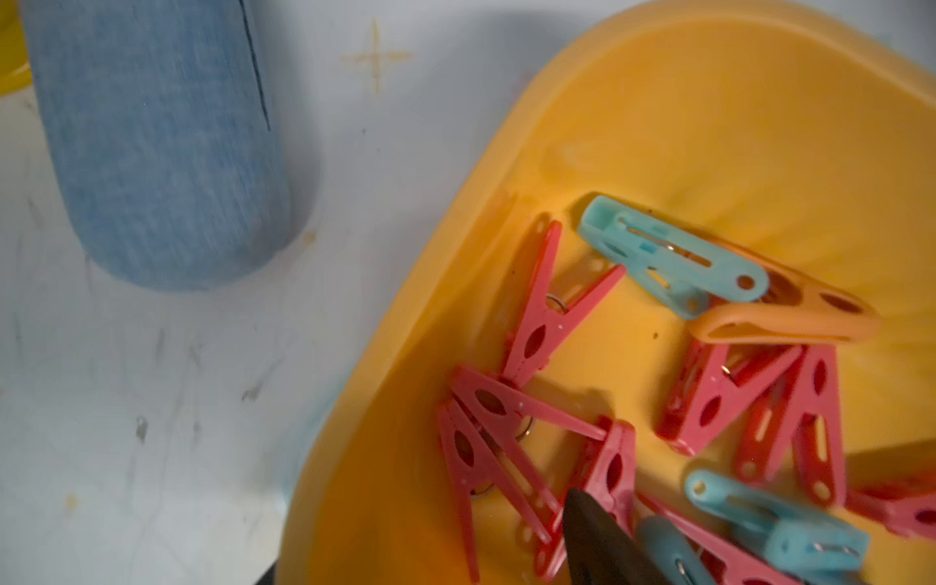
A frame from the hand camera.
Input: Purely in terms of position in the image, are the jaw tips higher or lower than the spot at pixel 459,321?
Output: Lower.
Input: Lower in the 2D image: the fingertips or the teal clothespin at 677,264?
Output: The fingertips.
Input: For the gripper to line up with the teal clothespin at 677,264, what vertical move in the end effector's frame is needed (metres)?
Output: 0.050 m up.
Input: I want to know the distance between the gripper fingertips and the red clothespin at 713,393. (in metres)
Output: 0.097 m.
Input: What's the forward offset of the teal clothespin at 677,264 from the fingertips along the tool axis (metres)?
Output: 0.046 m.
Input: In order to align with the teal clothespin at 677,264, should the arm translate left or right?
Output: Right.
